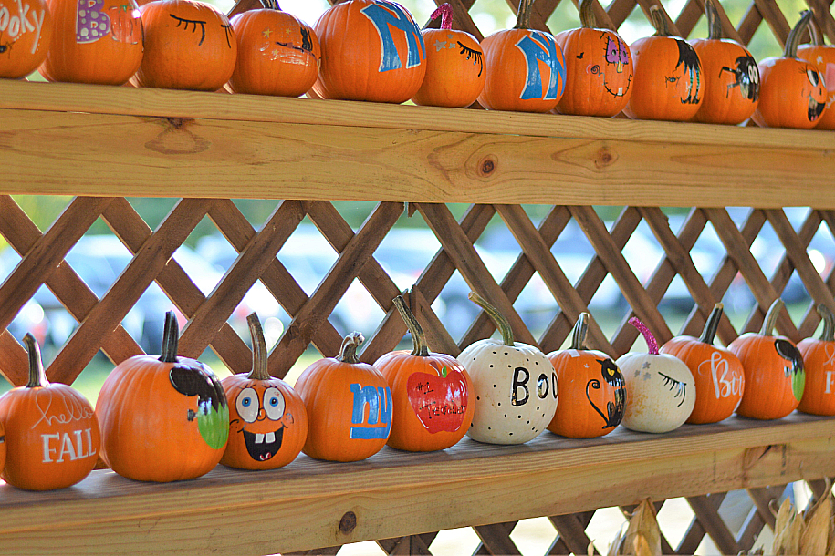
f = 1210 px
Check: the spot at pixel <581, 51> nearer than 13 feet to camera? Return JSON.
Answer:
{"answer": true}
Compute the depth of the painted pumpkin located at <161, 416> in camera coordinates. Use feet. Round it. Return JSON.
Answer:
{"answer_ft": 5}
Estimate the distance between the camera and the orange pumpkin with black stem located at <425, 393>. Use feet. Round it. Return JSON.
Answer:
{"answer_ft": 6}
Let me know the depth of the white pumpkin located at <508, 386>. Use feet. Round it. Return JSON.
Answer:
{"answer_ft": 6}
